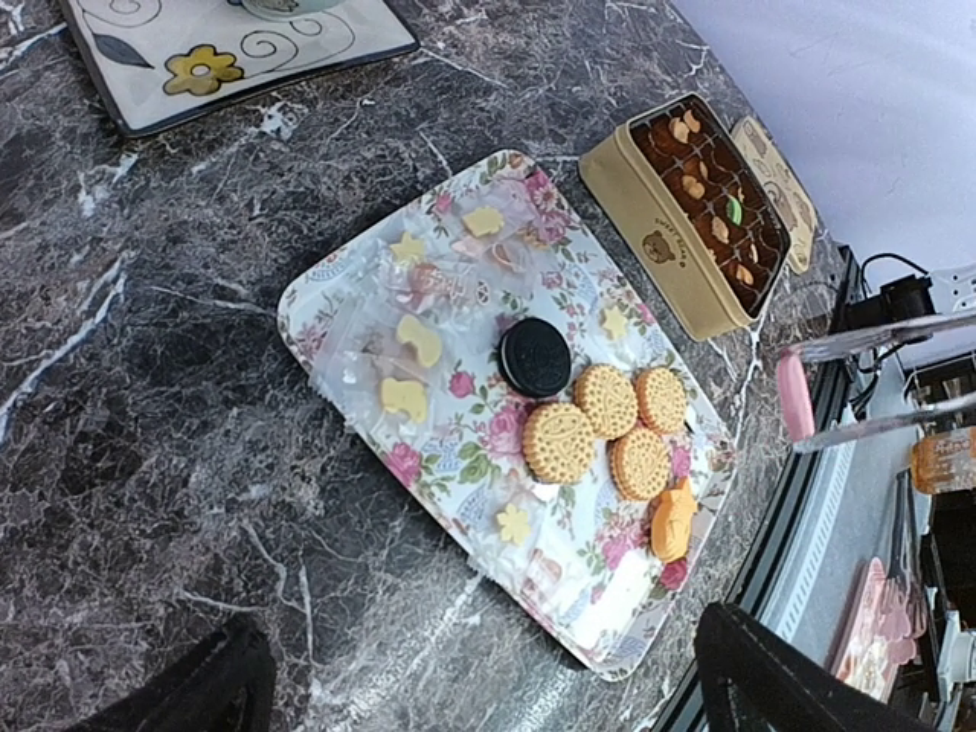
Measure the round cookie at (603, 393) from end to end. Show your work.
Actual size ≈ 4.7 cm
Endpoints: (588, 369), (627, 432)
Size in pixels = sqrt((627 - 588)^2 + (432 - 369)^2) = 74 px
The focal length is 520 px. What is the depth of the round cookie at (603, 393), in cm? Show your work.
Depth = focal length * actual size / size in pixels = 520 * 4.7 / 74 = 33.0 cm
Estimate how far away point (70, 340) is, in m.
0.188
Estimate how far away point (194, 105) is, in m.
0.225
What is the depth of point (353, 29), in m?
0.297
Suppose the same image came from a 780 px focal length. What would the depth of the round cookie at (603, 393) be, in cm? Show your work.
Depth = focal length * actual size / size in pixels = 780 * 4.7 / 74 = 49.5 cm
